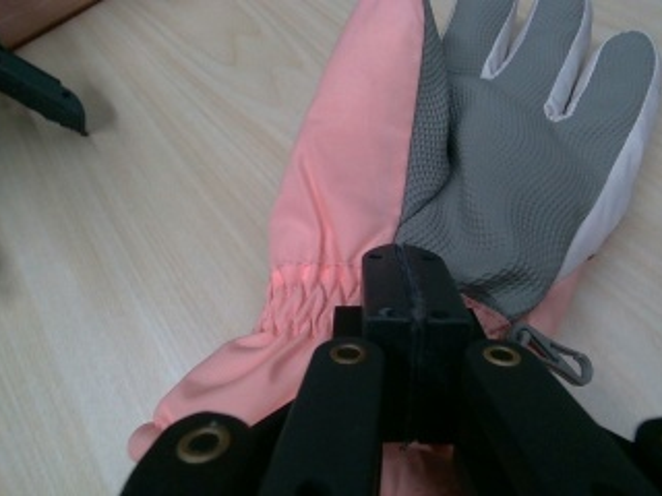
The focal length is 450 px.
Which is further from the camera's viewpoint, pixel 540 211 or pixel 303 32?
pixel 303 32

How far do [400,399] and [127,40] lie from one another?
26.0cm

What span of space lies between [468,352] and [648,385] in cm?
9.2

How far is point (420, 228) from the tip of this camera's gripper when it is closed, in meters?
0.023

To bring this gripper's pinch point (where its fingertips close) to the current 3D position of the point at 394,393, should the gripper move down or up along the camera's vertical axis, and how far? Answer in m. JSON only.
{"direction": "down", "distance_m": 0.019}

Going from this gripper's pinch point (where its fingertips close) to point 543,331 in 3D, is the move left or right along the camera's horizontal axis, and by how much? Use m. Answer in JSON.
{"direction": "right", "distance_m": 0.044}

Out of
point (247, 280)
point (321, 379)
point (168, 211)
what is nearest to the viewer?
point (321, 379)

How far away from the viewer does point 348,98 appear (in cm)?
13.6

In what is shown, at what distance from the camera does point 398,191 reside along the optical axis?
131mm

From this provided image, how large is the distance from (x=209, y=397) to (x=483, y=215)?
8.5 cm

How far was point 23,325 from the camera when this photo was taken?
182mm

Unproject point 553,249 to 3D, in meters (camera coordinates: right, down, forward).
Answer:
(0.057, 0.000, 0.113)

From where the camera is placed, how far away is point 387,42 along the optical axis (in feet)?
0.428

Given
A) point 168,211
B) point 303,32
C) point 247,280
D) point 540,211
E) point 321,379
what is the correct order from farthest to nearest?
point 303,32, point 168,211, point 247,280, point 540,211, point 321,379

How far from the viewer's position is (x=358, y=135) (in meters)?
0.134

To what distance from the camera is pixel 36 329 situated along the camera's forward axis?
0.591 feet

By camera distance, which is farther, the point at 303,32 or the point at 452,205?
the point at 303,32

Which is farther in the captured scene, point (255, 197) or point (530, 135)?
point (255, 197)

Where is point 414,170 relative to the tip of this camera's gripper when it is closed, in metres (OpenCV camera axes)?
(0.010, -0.029, 0.019)

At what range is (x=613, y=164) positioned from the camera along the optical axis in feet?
0.415

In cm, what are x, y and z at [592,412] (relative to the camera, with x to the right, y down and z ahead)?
(7.6, 4.8, 12.6)

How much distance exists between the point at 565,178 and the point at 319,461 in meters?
0.111

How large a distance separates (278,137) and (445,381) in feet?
0.482

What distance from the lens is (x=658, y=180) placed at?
0.152m

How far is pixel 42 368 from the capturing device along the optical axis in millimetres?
171

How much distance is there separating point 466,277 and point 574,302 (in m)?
0.053

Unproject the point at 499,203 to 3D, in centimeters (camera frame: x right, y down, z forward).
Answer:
(4.6, -1.2, 12.0)
